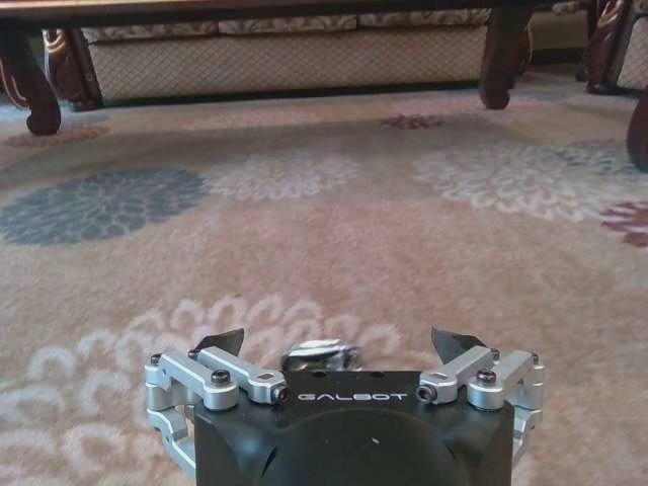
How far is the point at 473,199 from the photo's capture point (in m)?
0.66

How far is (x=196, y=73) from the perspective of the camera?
163.1 cm

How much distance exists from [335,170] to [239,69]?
1.05 meters

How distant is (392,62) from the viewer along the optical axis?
64.63 inches

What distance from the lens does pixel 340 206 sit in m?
0.66

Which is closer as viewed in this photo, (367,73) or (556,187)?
(556,187)

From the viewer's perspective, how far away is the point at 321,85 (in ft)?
5.52

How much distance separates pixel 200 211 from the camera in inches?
26.46

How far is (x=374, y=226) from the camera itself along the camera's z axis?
59.1cm

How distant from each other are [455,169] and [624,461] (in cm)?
61.6

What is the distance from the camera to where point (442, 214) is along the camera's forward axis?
0.61 metres

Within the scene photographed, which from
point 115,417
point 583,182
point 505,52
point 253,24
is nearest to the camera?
point 115,417

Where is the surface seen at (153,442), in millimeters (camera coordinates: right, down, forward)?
(-123, 146, 292)

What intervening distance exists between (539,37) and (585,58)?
0.89m

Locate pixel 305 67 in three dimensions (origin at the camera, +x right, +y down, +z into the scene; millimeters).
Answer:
(-59, -739, 1636)

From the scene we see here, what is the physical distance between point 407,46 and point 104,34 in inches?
47.77

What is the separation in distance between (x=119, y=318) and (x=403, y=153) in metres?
0.70

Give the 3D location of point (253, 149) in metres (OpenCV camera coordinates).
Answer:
(-0.167, -0.245, 1.009)

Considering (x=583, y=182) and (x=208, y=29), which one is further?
(x=208, y=29)

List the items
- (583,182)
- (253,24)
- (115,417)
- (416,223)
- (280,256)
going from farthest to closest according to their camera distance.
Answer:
(253,24) → (583,182) → (416,223) → (280,256) → (115,417)

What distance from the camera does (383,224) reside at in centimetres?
59.6

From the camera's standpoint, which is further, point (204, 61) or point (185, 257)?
point (204, 61)

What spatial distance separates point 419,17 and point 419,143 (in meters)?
0.88
